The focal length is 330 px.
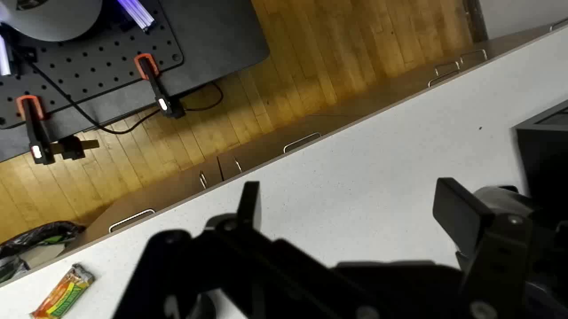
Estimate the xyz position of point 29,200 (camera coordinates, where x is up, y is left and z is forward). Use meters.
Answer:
(-0.166, 1.046, 1.328)

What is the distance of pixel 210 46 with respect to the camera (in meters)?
0.565

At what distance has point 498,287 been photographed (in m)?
0.077

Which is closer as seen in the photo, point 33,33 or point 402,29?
point 33,33

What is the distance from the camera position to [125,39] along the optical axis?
528mm

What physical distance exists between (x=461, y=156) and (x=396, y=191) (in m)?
0.185

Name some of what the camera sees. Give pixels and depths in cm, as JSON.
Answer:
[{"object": "wooden floor", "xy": [311, 57], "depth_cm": 151.9}]

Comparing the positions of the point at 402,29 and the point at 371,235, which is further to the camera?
the point at 402,29

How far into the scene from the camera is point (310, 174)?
68.5 cm

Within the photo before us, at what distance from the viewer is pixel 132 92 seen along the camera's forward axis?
0.542m

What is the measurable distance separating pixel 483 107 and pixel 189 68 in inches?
26.22

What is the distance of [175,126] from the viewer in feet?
4.654

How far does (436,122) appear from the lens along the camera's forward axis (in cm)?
74.3

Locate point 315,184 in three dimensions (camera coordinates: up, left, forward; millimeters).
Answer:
(-52, -61, 691)

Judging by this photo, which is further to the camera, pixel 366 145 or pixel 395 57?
pixel 395 57

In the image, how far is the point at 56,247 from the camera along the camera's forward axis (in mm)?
1035

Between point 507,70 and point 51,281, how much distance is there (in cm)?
105.5

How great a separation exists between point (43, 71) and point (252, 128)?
1017mm
